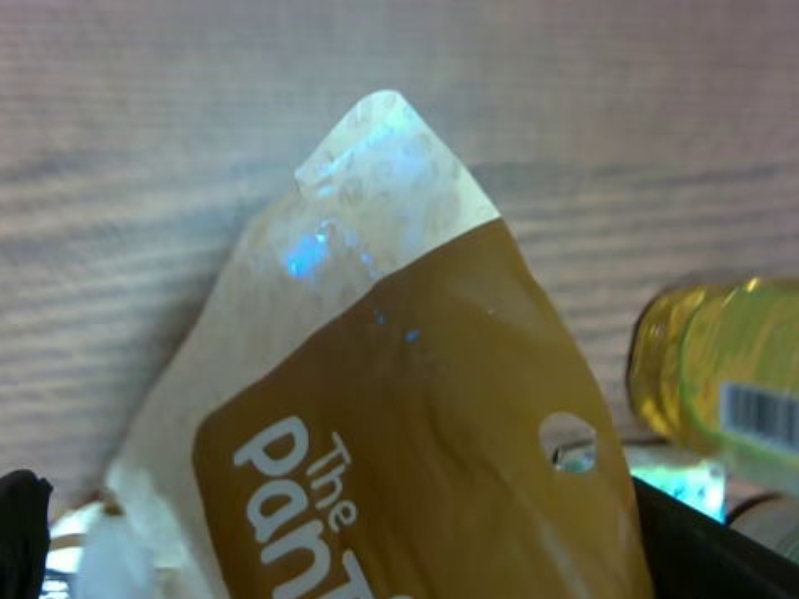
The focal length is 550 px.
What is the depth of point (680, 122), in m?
0.209
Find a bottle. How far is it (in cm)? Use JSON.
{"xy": [756, 351], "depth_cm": 15.5}
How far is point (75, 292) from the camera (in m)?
0.190
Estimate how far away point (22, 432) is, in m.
0.190
